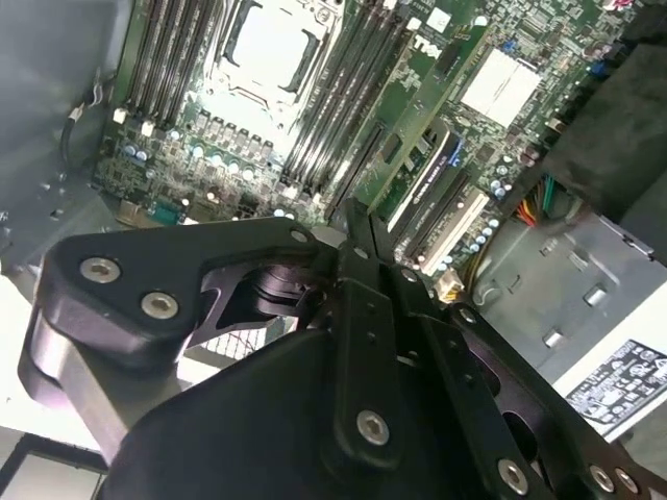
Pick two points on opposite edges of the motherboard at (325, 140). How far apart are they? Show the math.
Actual size ≈ 34.2 cm
Endpoints: (103, 140), (540, 140)
Apparent size = 540 - 103 = 437 px
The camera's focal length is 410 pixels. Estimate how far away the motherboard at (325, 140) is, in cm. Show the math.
Distance from the camera = focal length · actual size / apparent size = 410 · 34.2 / 437 = 32.1 cm
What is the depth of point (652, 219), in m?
0.221
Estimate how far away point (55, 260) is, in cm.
7.1
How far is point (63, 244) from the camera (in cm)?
7.5
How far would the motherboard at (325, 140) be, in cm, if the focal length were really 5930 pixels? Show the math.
Distance from the camera = focal length · actual size / apparent size = 5930 · 34.2 / 437 = 464.1 cm
